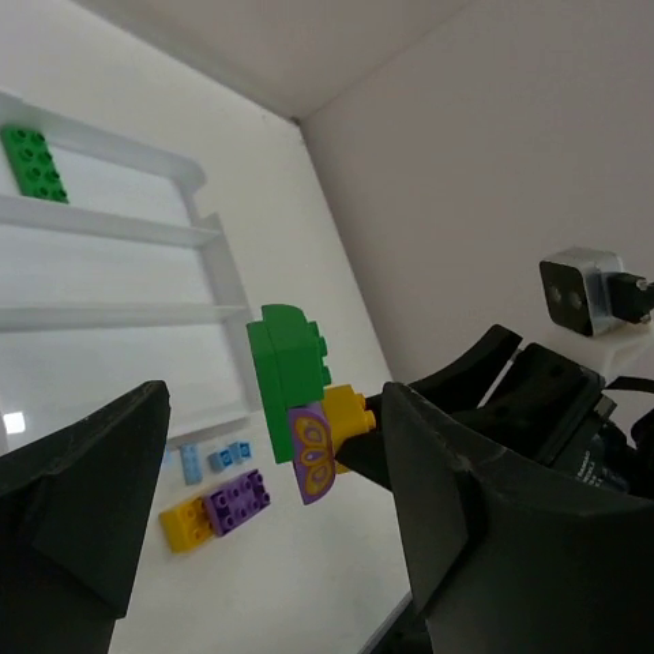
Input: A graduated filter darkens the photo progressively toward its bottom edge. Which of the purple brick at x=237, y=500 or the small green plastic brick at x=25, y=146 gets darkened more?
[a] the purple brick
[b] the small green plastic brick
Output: a
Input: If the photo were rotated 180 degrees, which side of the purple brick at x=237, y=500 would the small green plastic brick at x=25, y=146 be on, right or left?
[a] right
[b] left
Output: a
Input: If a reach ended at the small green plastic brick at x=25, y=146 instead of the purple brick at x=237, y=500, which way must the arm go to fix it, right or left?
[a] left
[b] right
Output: b
